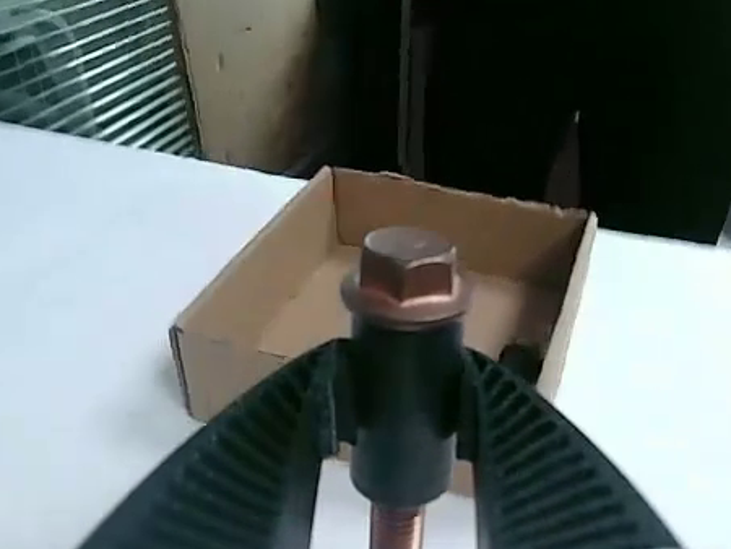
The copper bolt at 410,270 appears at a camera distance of 11.6 centimeters.
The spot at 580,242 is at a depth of 35.6 centimeters.
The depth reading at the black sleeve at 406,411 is 12.6 centimeters.
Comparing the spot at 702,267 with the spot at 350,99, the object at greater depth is the spot at 350,99.
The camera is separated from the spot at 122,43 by 103.8 centimeters.
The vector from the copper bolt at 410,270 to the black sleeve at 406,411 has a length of 2.6 centimeters.
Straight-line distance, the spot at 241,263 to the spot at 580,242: 16.4 centimeters.
